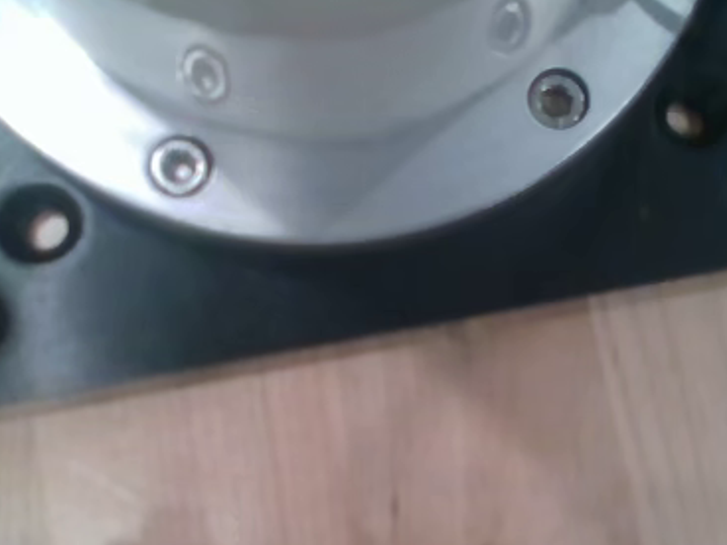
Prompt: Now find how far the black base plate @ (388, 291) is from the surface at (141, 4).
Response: ~6.9cm

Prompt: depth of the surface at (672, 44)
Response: Roughly 16.5cm.

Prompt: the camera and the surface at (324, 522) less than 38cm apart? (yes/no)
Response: Yes

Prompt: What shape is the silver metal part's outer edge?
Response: Round

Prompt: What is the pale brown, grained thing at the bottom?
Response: A wooden surface

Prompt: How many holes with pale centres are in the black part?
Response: There are two holes with pale centres in the black part.

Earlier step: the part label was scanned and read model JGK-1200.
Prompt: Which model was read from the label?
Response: The label read model JGK-1200.

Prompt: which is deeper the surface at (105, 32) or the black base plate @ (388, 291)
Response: Looks like the black base plate @ (388, 291).

